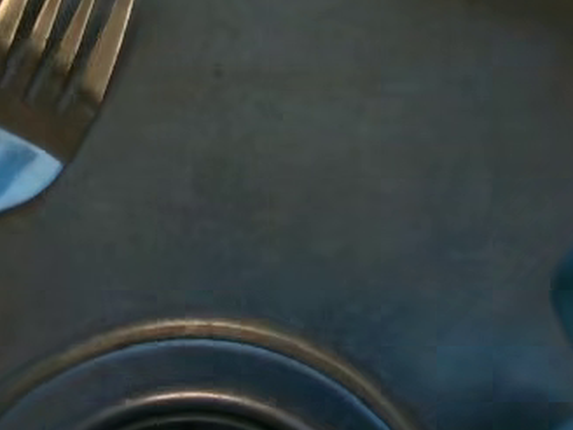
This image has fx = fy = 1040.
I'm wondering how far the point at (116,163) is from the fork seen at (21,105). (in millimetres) Around 21 millimetres
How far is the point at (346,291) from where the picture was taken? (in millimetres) Around 207 millimetres
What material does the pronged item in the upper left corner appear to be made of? It appears to be made of shiny metal.
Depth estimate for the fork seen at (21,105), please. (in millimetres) Around 203 millimetres
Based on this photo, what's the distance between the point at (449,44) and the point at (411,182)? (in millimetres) Around 29 millimetres
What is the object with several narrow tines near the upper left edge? A fork.
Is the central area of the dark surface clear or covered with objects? The central area of the surface is clear.
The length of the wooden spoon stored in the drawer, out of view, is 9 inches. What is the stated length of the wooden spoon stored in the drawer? 9 inches.
